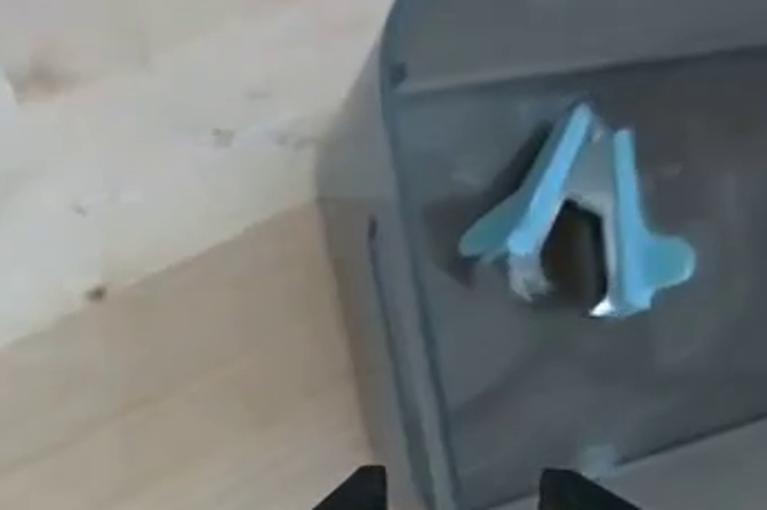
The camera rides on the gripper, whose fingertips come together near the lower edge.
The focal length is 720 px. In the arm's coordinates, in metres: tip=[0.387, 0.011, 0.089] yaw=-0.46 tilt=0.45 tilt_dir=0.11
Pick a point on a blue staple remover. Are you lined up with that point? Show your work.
Blue staple remover: at (627, 219)
Where the gripper would land: (303, 400)
Gap right in the image ≈ 0.083 m
Gap up in the image ≈ 0.048 m
Image right, in the arm's axes = (cos(yaw), sin(yaw)) = (cos(-0.46), sin(-0.46)) = (0.896, -0.444)
Image up, in the arm's axes = (-sin(yaw), cos(yaw)) = (0.444, 0.896)
Move = gap right × image right + gap up × image up = 0.083 × (0.896, -0.444) + 0.048 × (0.444, 0.896) = (0.096, 0.006) m
New position = tip + move = (0.387, 0.011) + (0.096, 0.006) = (0.483, 0.017) m
Distance to move = √(0.096² + 0.006²) = 0.096 m
Lined up (within 0.02 m)? 0.096 ≥ 0.02, so no
